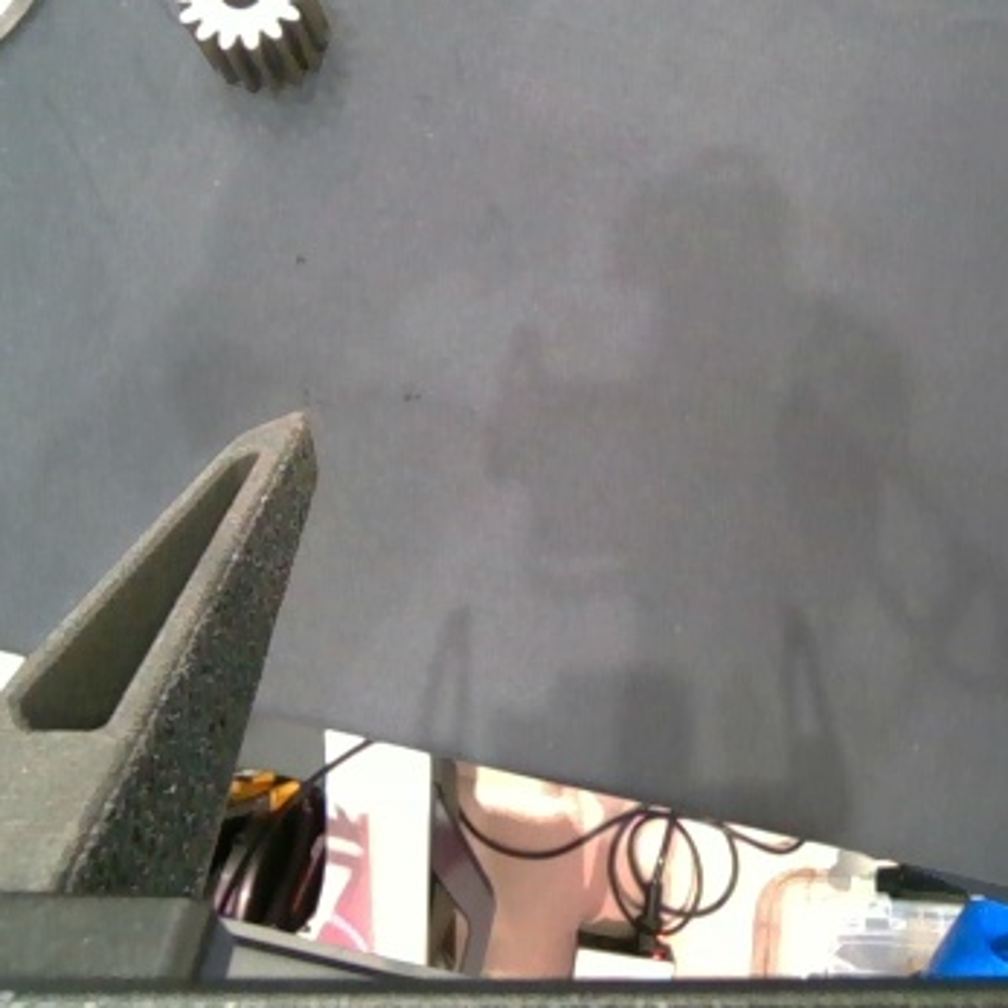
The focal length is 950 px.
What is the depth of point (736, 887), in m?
1.00
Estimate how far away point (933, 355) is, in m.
0.30
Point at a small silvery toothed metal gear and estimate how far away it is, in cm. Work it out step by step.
Position in the image: (254, 15)
Edges: (187, 27), (326, 27)
Apparent size = 326 - 187 = 139 px
Physical size ≈ 4.3 cm
Distance = focal length · physical size / apparent size = 950 · 4.3 / 139 = 29.4 cm
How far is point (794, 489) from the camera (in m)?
0.29
